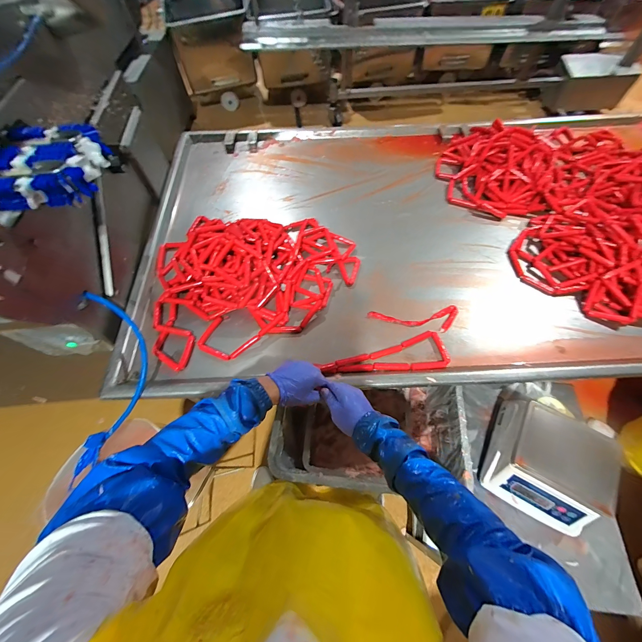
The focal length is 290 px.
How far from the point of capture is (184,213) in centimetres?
105.0

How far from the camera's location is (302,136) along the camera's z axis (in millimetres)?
1274

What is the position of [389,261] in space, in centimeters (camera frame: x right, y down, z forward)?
(22.5, -19.8, 95.3)

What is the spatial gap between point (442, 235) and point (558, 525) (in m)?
0.860

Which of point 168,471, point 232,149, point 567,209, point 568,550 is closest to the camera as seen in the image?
point 168,471

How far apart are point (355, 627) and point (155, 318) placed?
813 millimetres

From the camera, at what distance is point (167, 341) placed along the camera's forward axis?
81.7 centimetres

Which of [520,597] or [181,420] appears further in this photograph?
[181,420]

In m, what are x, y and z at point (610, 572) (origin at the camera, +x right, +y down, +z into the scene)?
(0.688, 0.597, 0.686)

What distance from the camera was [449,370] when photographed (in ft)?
2.515

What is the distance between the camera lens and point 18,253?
56.4 centimetres

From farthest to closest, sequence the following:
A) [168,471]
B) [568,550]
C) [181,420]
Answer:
[568,550]
[181,420]
[168,471]

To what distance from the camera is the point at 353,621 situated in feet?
0.789

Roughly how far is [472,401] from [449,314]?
0.283m

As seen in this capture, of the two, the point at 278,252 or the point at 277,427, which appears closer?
the point at 277,427

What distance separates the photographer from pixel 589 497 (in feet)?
2.068

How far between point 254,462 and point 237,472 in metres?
0.087

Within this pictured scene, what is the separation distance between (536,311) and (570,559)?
63.5 centimetres

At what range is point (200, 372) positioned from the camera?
0.776 meters

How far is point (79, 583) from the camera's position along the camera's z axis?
0.235m

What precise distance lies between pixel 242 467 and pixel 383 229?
1.259m

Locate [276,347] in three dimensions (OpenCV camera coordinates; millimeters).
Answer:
(-124, 76, 811)
